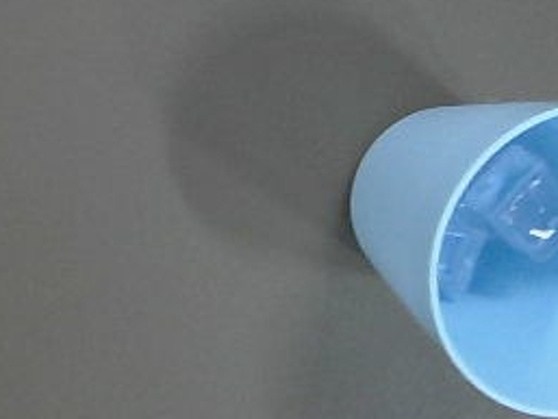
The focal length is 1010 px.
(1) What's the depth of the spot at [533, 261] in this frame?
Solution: 31.2 cm or so.
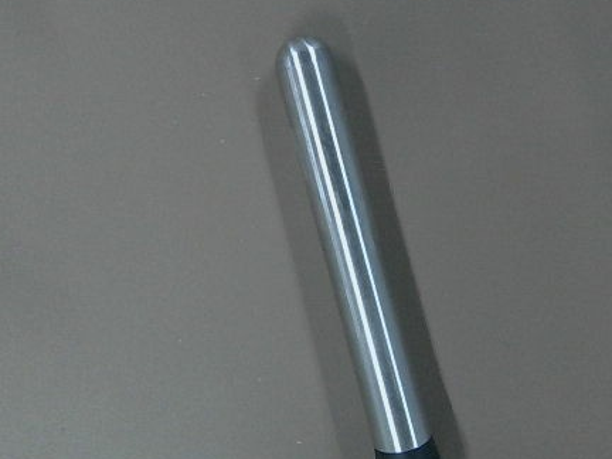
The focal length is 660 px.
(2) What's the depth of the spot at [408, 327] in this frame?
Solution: 29.3 cm or so.
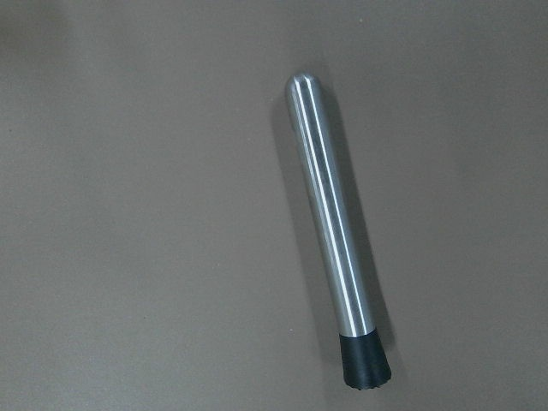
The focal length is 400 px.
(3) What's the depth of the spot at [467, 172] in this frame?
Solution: 27.9 cm or so.
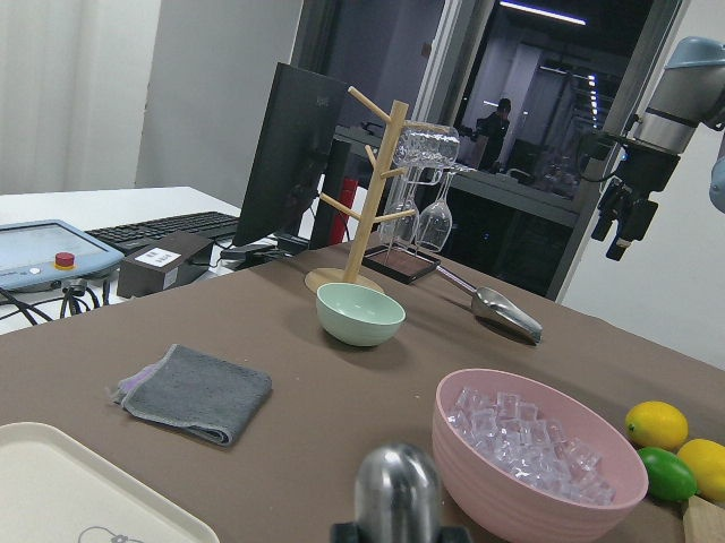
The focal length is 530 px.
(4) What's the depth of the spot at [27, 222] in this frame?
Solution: 102.5 cm or so.
